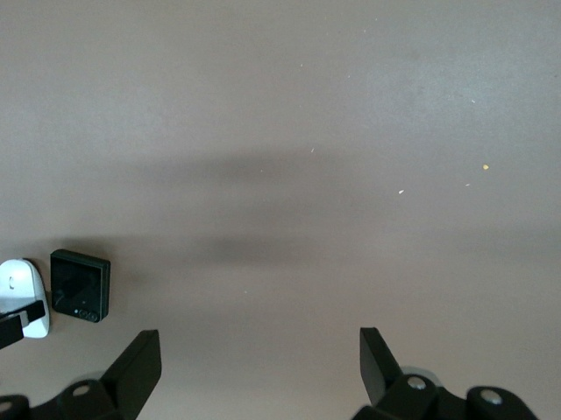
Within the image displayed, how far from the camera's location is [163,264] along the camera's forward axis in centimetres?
40.8

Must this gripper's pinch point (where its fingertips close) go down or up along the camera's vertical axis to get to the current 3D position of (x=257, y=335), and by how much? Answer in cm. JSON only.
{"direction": "down", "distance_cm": 9.1}

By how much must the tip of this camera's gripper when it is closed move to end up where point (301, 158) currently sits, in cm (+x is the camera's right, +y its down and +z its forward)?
(3.0, -11.4, 18.8)

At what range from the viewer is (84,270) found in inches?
16.15

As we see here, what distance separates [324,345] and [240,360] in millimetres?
109

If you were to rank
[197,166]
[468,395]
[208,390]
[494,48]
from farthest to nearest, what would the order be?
[208,390]
[197,166]
[494,48]
[468,395]

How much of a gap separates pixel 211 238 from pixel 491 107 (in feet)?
1.026

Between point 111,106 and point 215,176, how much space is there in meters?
0.139

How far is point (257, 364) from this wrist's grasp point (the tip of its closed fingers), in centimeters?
28.8

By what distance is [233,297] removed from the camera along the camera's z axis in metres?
0.403

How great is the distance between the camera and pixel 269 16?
324 mm

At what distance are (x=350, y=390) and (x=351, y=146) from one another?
0.290 meters

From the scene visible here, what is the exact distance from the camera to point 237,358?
0.422 m

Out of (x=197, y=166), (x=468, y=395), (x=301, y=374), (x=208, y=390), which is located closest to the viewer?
(x=468, y=395)

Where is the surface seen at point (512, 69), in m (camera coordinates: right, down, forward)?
(0.206, -0.128, 0.302)

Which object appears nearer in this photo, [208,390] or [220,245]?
[220,245]

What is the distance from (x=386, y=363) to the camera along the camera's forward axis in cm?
11.7

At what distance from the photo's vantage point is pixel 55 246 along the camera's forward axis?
42.9 cm

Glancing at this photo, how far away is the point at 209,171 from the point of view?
0.371m

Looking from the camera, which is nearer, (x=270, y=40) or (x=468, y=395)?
(x=468, y=395)

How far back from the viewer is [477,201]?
0.333 m

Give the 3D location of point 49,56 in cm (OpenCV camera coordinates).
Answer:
(-25.7, -17.1, 37.0)

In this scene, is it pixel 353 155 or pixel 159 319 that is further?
pixel 159 319

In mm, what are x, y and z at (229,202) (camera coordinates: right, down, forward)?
(-59, -10, 376)

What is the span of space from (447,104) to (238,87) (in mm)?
203

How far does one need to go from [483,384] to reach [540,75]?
0.325m

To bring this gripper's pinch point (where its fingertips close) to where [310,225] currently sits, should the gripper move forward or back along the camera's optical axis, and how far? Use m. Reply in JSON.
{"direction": "forward", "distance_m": 0.202}
